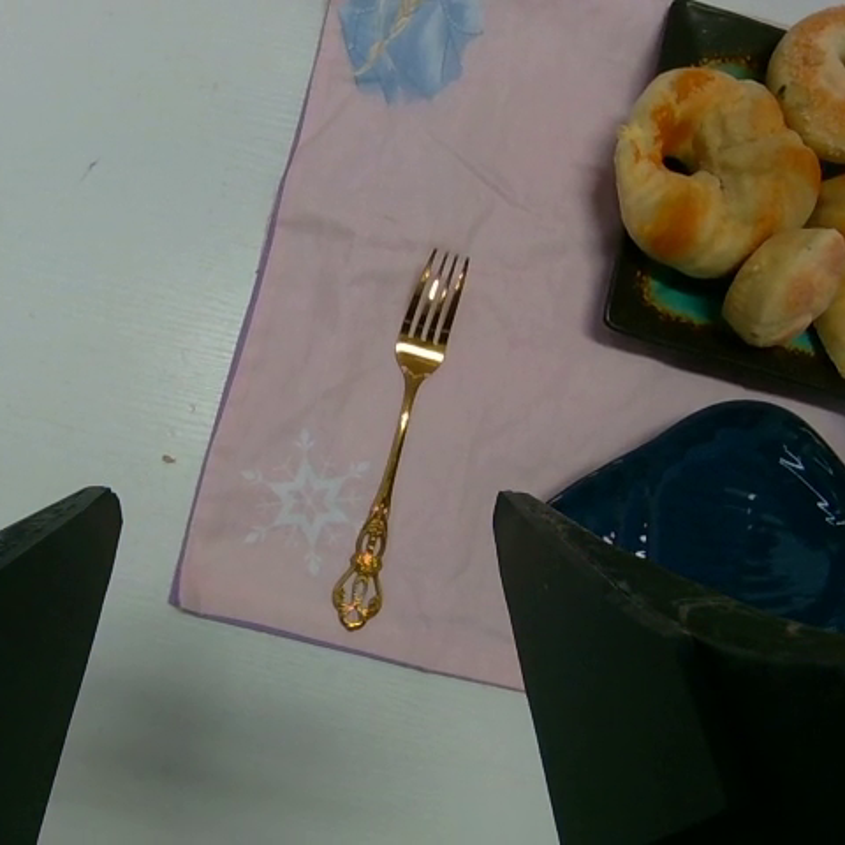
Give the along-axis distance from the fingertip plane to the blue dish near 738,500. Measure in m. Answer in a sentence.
It's 0.120 m.
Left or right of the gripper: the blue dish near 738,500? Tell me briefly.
Going by the photo, right.
